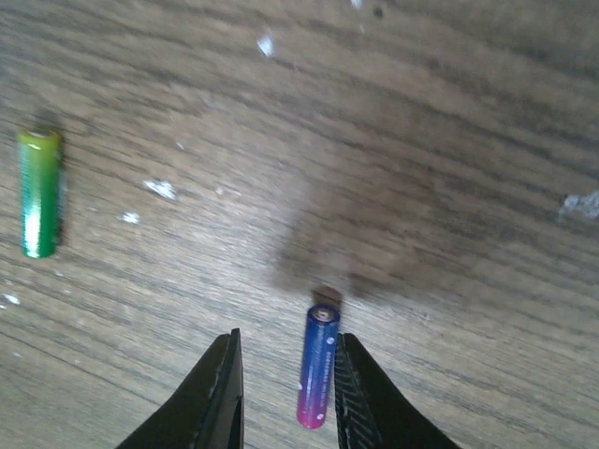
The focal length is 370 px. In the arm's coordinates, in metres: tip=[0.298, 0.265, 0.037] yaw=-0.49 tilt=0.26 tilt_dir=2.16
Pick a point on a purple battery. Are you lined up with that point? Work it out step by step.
Purple battery: pixel (319, 341)
Where the gripper would land: (314, 324)
Error right in the image: about 0.001 m
Error up in the image: about -0.005 m
Image right, in the arm's axes = (cos(yaw), sin(yaw)) = (cos(-0.49), sin(-0.49)) = (0.882, -0.471)
Image up, in the arm's axes = (-sin(yaw), cos(yaw)) = (0.471, 0.882)
Move = error right * image right + error up * image up = 0.001 * (0.882, -0.471) + (-0.005) * (0.471, 0.882) = (-0.001, -0.005) m
Goal = tip + move = (0.298, 0.265) + (-0.001, -0.005) = (0.297, 0.260) m
Distance to move = sqrt((-0.001)^2 + (-0.005)^2) = 0.005 m
Lined up (within 0.02 m)? 0.005 < 0.02, so yes
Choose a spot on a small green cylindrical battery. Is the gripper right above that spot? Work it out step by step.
Small green cylindrical battery: pixel (40, 145)
Where the gripper would land: (314, 324)
Error right in the image: about -0.082 m
Error up in the image: about 0.052 m
Image right, in the arm's axes = (cos(yaw), sin(yaw)) = (cos(-0.49), sin(-0.49)) = (0.882, -0.471)
Image up, in the arm's axes = (-sin(yaw), cos(yaw)) = (0.471, 0.882)
Move = error right * image right + error up * image up = -0.082 * (0.882, -0.471) + 0.052 * (0.471, 0.882) = (-0.048, 0.084) m
Goal = tip + move = (0.298, 0.265) + (-0.048, 0.084) = (0.250, 0.349) m
Distance to move = sqrt((-0.048)^2 + 0.084^2) = 0.097 m
Lined up (within 0.02 m)? 0.097 >= 0.02, so no
